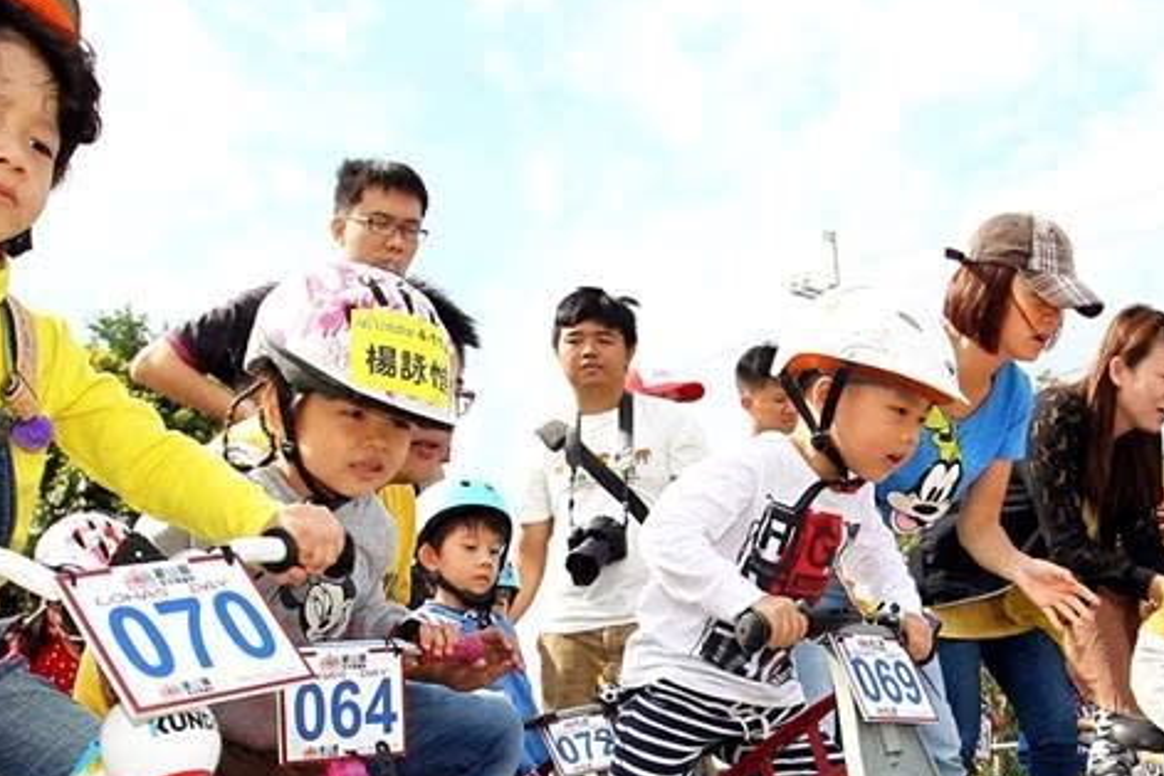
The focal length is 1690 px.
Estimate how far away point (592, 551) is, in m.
5.879
